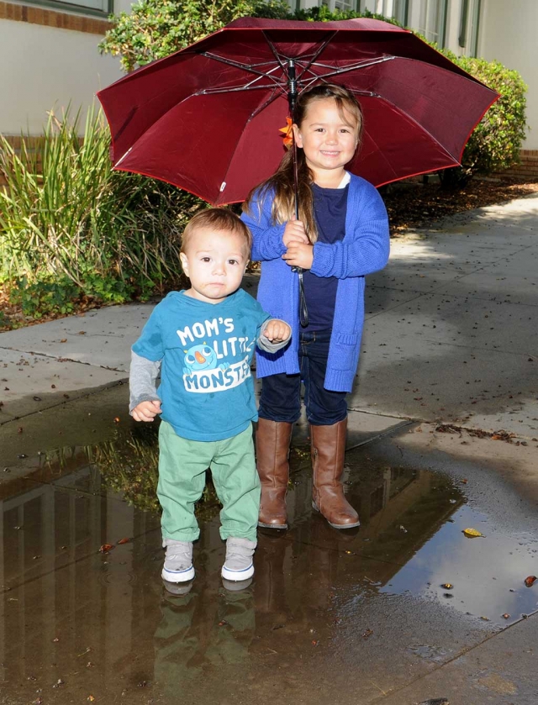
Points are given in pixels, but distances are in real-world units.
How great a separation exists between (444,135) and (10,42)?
618 centimetres

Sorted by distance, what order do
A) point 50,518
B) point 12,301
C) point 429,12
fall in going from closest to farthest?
1. point 50,518
2. point 12,301
3. point 429,12

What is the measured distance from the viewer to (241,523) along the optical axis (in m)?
3.45

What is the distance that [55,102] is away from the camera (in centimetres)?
948

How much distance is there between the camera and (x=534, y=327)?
7270 mm

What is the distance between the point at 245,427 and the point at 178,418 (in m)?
0.25

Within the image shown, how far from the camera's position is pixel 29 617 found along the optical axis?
310 cm

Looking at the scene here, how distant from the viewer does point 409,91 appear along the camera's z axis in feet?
13.1

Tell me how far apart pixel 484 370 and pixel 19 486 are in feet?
10.7

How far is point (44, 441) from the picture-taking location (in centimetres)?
474

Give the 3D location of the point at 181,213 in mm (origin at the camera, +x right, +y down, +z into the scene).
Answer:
(-816, -1300, 8609)

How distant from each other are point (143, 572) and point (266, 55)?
211cm

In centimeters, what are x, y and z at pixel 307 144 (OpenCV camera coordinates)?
(15, -81, 357)

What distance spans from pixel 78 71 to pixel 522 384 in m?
6.19

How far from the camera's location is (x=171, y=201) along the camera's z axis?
8617 millimetres

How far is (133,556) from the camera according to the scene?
3557 millimetres

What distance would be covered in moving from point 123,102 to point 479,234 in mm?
8882

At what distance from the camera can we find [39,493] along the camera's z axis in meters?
4.12

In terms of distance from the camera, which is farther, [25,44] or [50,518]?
[25,44]

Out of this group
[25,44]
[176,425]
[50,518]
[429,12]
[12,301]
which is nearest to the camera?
[176,425]

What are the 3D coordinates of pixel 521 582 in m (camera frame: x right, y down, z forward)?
(0.93, 0.85, 3.39)

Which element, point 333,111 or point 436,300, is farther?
point 436,300

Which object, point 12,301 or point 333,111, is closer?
point 333,111
